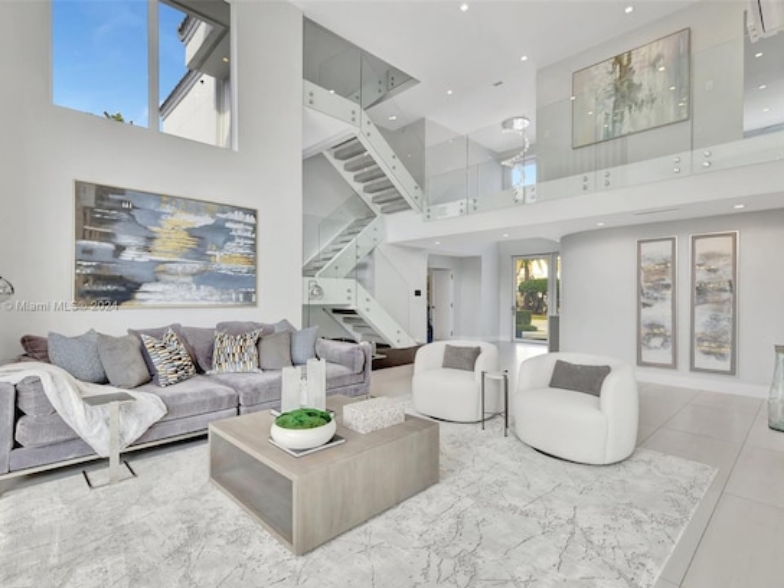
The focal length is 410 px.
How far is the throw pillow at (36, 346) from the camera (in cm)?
337.3
